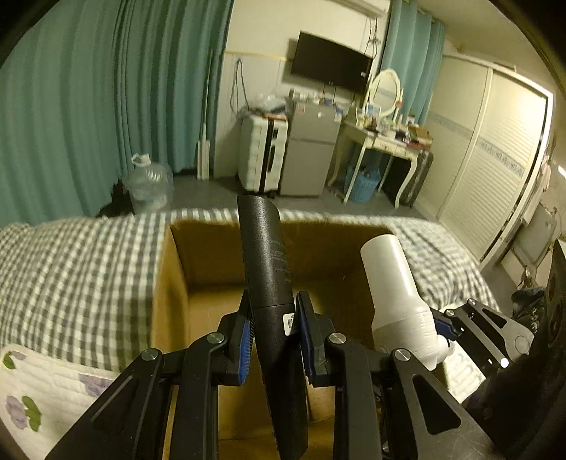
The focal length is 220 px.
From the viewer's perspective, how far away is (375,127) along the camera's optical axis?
1519mm

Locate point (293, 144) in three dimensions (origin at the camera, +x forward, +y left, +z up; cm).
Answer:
(150.5, -14.0, 73.3)

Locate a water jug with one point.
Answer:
(149, 184)

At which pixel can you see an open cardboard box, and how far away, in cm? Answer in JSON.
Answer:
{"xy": [170, 283], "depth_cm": 15.4}

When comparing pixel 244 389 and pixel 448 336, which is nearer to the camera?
pixel 448 336

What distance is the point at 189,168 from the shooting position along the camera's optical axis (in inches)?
74.47

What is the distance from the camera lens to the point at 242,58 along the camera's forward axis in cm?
127.6

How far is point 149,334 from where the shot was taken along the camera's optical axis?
194 millimetres

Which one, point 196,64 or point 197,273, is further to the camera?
point 196,64

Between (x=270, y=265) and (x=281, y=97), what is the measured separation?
71.57 inches

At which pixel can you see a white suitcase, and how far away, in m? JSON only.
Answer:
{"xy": [262, 156], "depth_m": 1.502}

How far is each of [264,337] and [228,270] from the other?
132 millimetres

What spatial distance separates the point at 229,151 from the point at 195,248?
188.3 cm

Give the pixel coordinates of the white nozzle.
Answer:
[393,283]

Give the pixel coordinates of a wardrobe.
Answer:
(488, 156)

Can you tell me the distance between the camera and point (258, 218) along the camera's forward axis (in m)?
0.111

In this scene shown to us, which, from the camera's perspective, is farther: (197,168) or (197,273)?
(197,168)

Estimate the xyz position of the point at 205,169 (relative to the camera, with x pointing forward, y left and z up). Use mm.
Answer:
(1884, 646, 684)

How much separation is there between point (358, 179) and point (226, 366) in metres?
2.000

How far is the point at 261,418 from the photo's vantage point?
0.519ft

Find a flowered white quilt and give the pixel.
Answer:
(39, 396)

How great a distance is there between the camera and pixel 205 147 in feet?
5.777

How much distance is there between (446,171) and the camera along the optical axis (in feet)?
5.568
